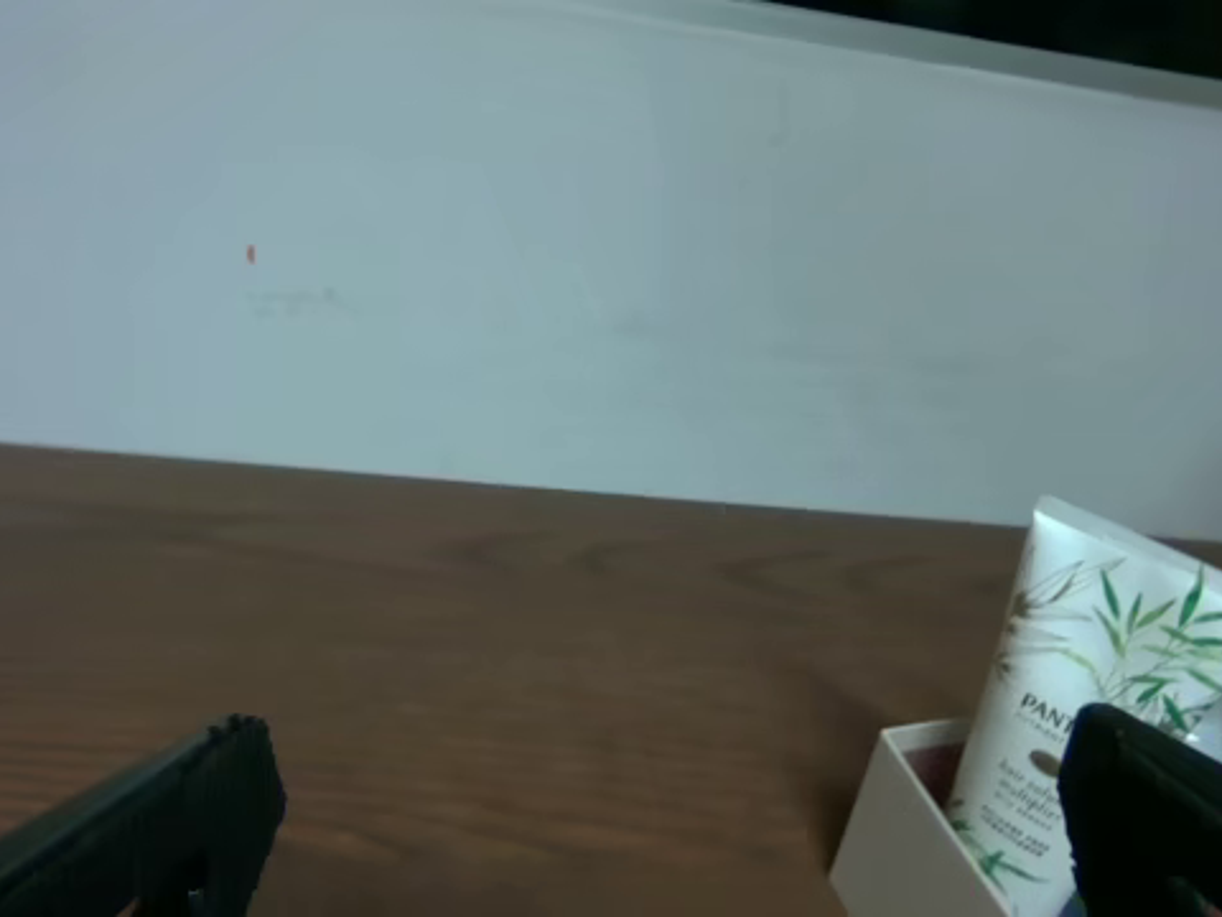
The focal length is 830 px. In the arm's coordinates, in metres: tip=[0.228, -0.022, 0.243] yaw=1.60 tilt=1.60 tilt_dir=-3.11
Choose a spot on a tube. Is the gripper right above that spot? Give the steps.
Tube: at (1103, 676)
Where the gripper would land: below the image
Offset right in the image: about 0.170 m
Offset up in the image: about 0.150 m
Image right, in the arm's axes = (cos(yaw), sin(yaw)) = (cos(1.60), sin(1.60)) = (-0.029, 1.000)
Image up, in the arm's axes = (-sin(yaw), cos(yaw)) = (-1.000, -0.029)
Move = offset right * image right + offset up * image up = 0.170 * (-0.029, 1.000) + 0.150 * (-1.000, -0.029) = (-0.155, 0.166) m
Target = tip + move = (0.228, -0.022) + (-0.155, 0.166) = (0.073, 0.144) m
Length of the move = sqrt((-0.155)^2 + 0.166^2) = 0.227 m
Lined up (within 0.02 m)? 0.227 >= 0.02, so no
